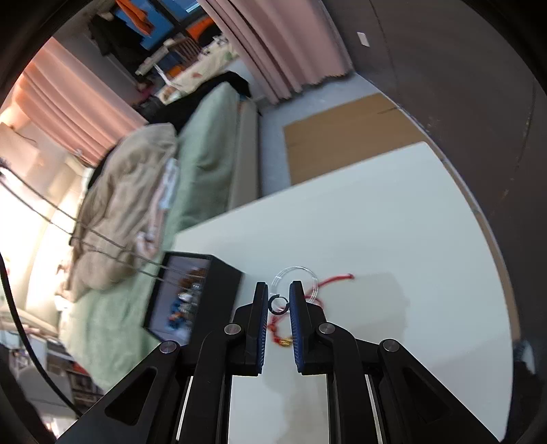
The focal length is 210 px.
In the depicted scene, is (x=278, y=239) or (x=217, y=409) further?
(x=278, y=239)

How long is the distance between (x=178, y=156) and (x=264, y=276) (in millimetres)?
586

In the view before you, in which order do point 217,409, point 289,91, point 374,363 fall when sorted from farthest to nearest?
point 289,91 > point 374,363 > point 217,409

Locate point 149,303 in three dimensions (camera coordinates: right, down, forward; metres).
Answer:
(-0.173, 0.093, 0.239)

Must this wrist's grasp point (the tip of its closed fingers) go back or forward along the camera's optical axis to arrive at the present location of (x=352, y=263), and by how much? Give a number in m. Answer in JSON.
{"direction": "forward", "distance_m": 0.068}

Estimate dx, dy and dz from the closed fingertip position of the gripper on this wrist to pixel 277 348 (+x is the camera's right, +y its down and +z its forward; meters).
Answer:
(0.000, 0.079, 0.063)

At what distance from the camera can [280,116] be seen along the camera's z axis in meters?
1.308

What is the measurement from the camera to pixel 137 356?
281 millimetres

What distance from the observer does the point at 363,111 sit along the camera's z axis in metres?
0.942

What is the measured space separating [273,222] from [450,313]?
22.8 centimetres

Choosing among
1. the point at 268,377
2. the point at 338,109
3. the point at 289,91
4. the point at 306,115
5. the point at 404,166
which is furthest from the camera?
the point at 289,91

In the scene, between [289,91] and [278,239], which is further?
[289,91]

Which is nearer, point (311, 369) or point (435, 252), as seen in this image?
point (311, 369)

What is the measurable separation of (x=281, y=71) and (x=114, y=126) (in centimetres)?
154.1

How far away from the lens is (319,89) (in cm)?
128.2

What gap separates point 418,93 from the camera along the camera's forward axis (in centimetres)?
56.7

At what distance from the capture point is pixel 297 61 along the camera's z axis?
1089 millimetres

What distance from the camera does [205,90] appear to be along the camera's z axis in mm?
934

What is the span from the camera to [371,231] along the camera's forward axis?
201 millimetres

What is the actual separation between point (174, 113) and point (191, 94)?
0.197 metres

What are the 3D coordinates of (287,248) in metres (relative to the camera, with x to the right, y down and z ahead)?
(0.013, 0.016, 0.244)

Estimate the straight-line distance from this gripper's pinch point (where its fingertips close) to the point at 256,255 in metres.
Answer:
0.137

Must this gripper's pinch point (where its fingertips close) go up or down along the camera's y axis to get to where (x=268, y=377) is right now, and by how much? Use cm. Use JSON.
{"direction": "down", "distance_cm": 10.8}

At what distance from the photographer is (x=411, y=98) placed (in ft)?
2.133

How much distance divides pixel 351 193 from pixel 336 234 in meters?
0.055

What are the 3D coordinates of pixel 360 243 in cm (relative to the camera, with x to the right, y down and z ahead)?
(8.6, 0.9, 20.2)

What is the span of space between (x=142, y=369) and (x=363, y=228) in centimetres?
21.5
